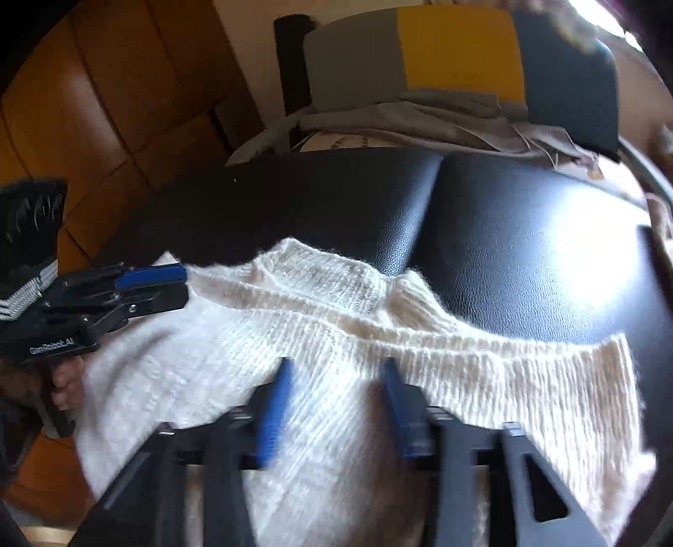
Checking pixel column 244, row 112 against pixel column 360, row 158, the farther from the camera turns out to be pixel column 244, row 112.
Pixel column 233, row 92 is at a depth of 0.91 m.
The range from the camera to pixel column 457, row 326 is 0.13 m.
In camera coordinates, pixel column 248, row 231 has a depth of 0.30 m.
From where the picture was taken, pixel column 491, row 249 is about 0.19 m away.
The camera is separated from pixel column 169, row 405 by 0.12 m.
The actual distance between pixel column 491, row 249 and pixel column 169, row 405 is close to 0.26 m.
